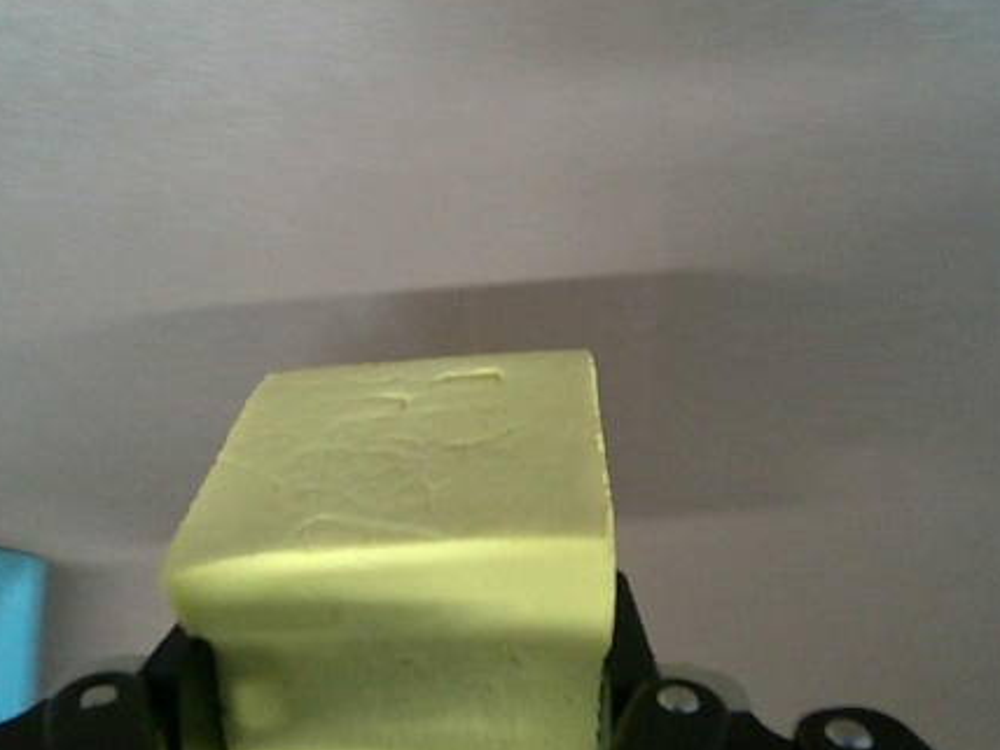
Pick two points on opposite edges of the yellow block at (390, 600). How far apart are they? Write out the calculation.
Physical span ~ 6.1 cm
Opposite edges: (171, 600), (613, 600)
Span in the image = 613 - 171 = 442 px
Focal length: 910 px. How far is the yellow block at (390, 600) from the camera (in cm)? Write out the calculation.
Depth = focal length * physical span / span in the image = 910 * 6.1 / 442 = 12.6 cm
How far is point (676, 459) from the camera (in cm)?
24.1
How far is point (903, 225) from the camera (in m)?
0.219
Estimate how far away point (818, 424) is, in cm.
23.6
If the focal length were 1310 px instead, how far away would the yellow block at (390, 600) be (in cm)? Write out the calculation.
Depth = focal length * physical span / span in the image = 1310 * 6.1 / 442 = 18.1 cm
